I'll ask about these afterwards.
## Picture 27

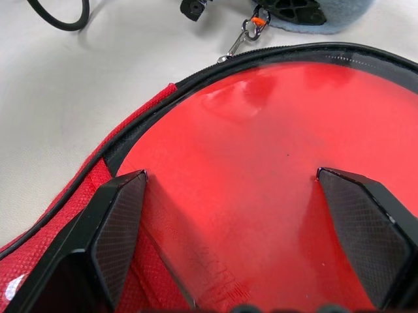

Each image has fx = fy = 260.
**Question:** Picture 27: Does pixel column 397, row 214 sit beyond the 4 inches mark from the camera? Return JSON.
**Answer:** {"result": false}

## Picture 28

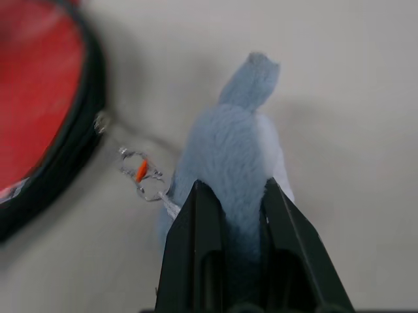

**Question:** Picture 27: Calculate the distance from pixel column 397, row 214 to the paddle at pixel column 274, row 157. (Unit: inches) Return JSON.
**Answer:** {"result_in": 2.0}

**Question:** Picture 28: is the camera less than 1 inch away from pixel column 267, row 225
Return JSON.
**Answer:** {"result": false}

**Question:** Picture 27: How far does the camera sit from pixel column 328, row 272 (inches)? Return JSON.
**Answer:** {"result_in": 3.4}

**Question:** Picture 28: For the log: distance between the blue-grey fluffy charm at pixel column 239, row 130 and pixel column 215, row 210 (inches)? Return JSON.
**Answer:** {"result_in": 1.0}

